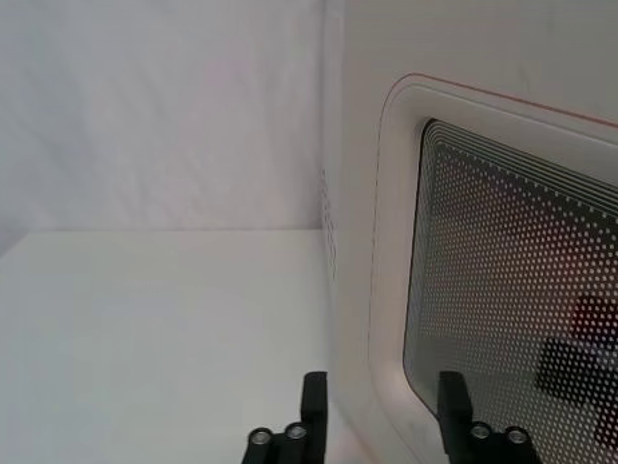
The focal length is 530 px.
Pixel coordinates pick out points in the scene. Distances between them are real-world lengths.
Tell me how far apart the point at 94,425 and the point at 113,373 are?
0.155ft

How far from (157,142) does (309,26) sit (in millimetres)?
191

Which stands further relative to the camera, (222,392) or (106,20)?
(106,20)

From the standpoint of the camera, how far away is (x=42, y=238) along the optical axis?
0.565m

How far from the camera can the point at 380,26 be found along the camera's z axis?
0.677ft

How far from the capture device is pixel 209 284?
477 millimetres

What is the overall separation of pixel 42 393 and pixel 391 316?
0.236m

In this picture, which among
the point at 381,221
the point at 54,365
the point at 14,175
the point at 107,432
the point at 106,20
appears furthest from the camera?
the point at 14,175

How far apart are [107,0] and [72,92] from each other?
95mm

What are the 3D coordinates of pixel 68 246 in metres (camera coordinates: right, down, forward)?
(-0.237, 0.014, 0.547)

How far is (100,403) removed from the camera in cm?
34.4

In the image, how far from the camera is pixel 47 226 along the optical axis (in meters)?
0.581

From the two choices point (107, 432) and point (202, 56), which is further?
point (202, 56)

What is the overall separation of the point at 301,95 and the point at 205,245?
0.588 ft

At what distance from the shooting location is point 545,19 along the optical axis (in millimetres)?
147

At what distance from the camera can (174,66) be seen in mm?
510

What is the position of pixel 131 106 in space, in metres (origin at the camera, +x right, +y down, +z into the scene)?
(-0.172, -0.123, 0.527)

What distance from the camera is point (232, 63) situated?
0.510m

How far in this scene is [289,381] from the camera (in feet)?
1.168

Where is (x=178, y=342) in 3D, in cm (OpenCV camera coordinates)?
(-9.4, 8.1, 39.9)

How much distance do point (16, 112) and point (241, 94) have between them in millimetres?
215

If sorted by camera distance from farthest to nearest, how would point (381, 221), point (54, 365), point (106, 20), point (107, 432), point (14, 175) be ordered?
1. point (14, 175)
2. point (106, 20)
3. point (54, 365)
4. point (107, 432)
5. point (381, 221)

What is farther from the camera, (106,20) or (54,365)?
(106,20)
